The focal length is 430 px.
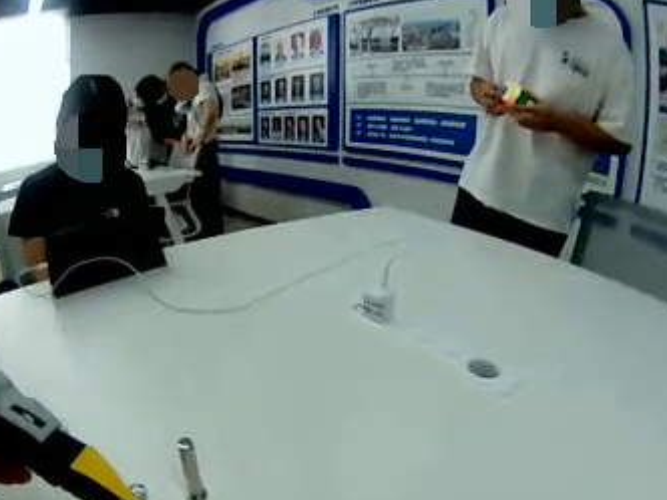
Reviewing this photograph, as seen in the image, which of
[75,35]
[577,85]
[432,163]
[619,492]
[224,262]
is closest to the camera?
[619,492]

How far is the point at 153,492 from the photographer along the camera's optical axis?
0.880 ft

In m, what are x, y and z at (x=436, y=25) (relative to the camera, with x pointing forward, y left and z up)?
(2.271, -0.636, 1.392)

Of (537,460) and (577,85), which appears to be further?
(577,85)

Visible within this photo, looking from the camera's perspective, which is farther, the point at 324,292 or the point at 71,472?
the point at 324,292

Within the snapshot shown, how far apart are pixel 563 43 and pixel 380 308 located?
95.3cm

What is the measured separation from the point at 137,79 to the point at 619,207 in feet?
15.69

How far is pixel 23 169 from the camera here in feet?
11.68

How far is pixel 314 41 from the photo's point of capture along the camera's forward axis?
3106 mm

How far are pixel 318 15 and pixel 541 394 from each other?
10.864 ft

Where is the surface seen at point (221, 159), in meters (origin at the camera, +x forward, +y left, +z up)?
(4.658, 1.242, 1.063)

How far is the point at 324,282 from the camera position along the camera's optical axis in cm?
70.5

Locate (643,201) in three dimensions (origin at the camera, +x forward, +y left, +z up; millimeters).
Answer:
(1612, -1466, 306)

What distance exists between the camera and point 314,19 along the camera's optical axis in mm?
3048

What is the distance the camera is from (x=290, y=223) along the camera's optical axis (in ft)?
3.54

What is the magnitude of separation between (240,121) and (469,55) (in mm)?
2679

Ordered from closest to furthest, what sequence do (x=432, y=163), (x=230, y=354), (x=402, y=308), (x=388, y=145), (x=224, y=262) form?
(x=230, y=354)
(x=402, y=308)
(x=224, y=262)
(x=432, y=163)
(x=388, y=145)

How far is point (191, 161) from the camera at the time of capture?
8.241ft

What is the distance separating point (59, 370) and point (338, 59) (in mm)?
3021

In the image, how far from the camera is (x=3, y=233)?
1.10 metres

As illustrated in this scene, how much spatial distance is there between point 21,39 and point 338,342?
489.3 centimetres

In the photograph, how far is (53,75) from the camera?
11.700 feet

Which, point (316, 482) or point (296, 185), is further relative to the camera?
point (296, 185)
